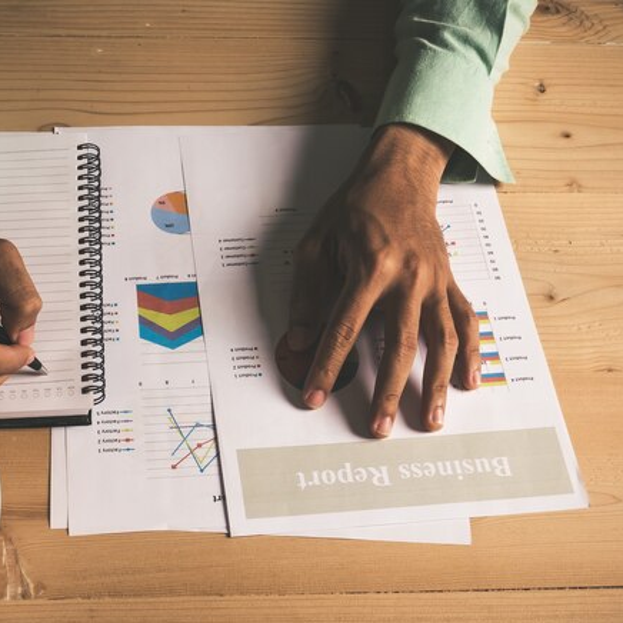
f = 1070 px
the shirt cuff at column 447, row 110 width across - 11.6 cm
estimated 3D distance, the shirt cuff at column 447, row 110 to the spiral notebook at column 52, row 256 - 29.1 cm
